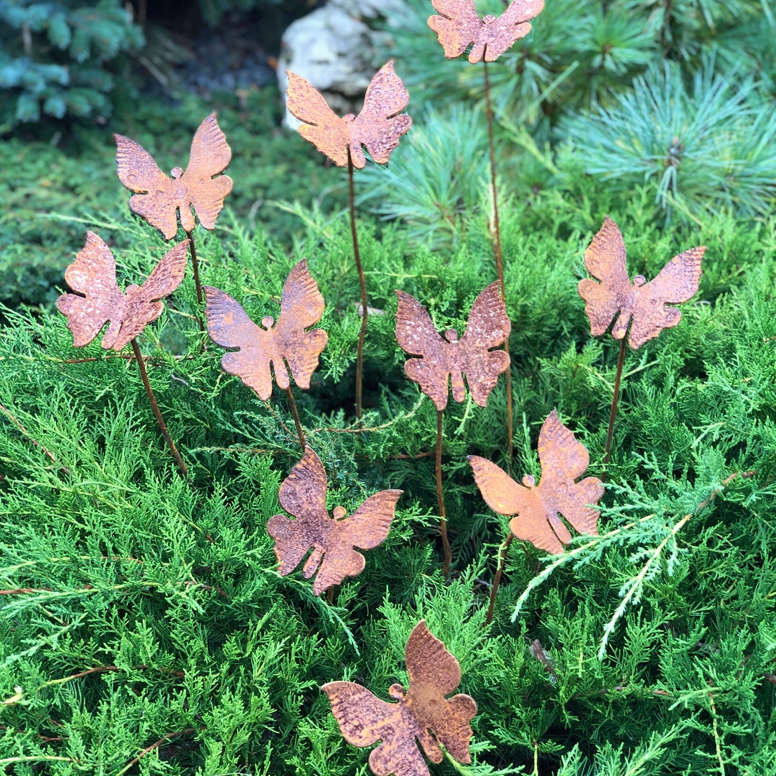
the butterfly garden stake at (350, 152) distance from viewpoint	81.4 cm
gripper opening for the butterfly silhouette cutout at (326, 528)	7.5 cm
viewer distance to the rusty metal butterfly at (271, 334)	78.0 cm
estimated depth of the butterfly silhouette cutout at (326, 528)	76.2 cm
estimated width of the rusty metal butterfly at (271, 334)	7.5 cm
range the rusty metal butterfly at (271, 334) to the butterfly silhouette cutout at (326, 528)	13.6 cm
